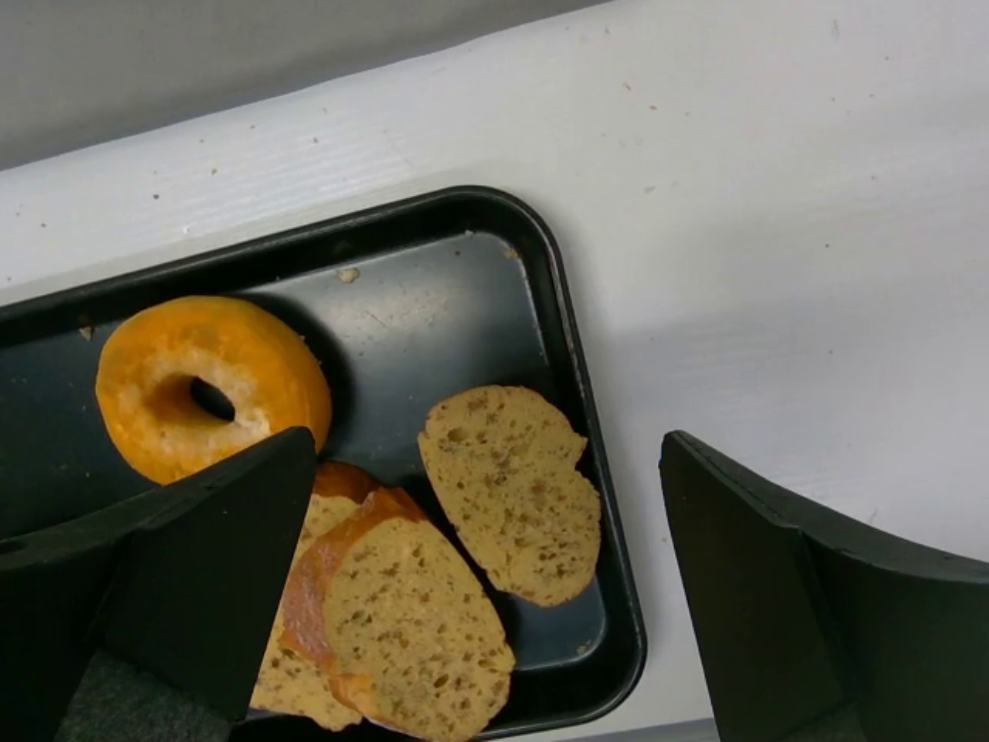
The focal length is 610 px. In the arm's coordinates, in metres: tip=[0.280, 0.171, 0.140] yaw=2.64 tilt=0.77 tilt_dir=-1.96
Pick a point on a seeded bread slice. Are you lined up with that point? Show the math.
Seeded bread slice: at (499, 449)
Where the gripper would land if lowered vertically: (519, 392)
Gap right in the picture ~ -0.008 m
Gap up in the picture ~ -0.023 m
Picture right, in the arm's axes = (cos(yaw), sin(yaw)) = (cos(2.64), sin(2.64)) = (-0.877, 0.481)
Picture up, in the arm's axes = (-sin(yaw), cos(yaw)) = (-0.481, -0.877)
Move = gap right * picture right + gap up * picture up = -0.008 * (-0.877, 0.481) + (-0.023) * (-0.481, -0.877) = (0.018, 0.016) m
Target = tip + move = (0.280, 0.171) + (0.018, 0.016) = (0.298, 0.187) m
Distance to move = sqrt(0.018**2 + 0.016**2) = 0.024 m
Lined up (within 0.02 m)? 0.024 >= 0.02, so no
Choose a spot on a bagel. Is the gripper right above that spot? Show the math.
Bagel: at (221, 340)
Where the gripper would land if lowered vertically: (519, 392)
Gap right in the picture ~ -0.120 m
Gap up in the picture ~ 0.019 m
Picture right, in the arm's axes = (cos(yaw), sin(yaw)) = (cos(2.64), sin(2.64)) = (-0.877, 0.481)
Picture up, in the arm's axes = (-sin(yaw), cos(yaw)) = (-0.481, -0.877)
Move = gap right * picture right + gap up * picture up = -0.120 * (-0.877, 0.481) + 0.019 * (-0.481, -0.877) = (0.096, -0.074) m
Target = tip + move = (0.280, 0.171) + (0.096, -0.074) = (0.376, 0.097) m
Distance to move = sqrt(0.096**2 + (-0.074)**2) = 0.121 m
Lined up (within 0.02 m)? 0.121 >= 0.02, so no
